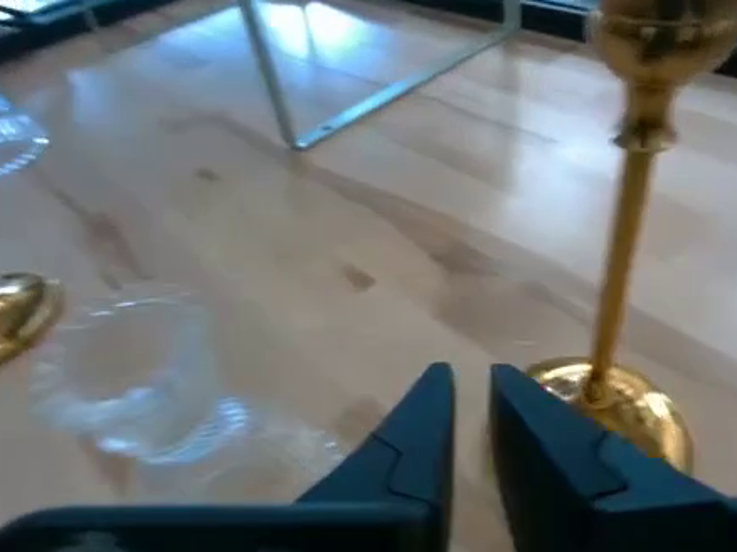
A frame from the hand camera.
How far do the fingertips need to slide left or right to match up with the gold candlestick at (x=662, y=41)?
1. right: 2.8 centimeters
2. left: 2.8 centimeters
1
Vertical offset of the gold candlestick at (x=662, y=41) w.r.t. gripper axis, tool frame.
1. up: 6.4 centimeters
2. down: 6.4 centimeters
1
